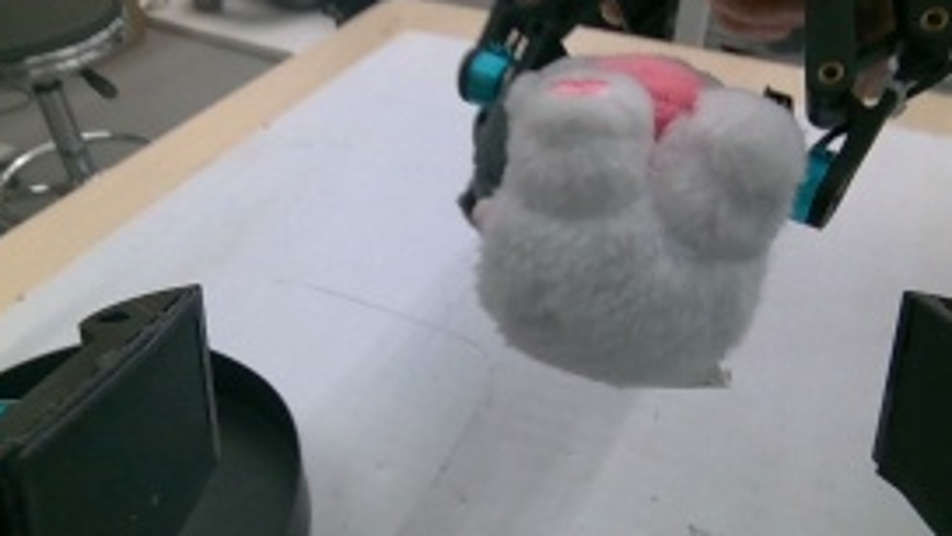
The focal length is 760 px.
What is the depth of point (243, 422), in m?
0.32
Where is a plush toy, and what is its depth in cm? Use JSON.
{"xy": [631, 211], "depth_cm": 12.1}
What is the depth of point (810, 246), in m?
0.42
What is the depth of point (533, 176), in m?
0.12
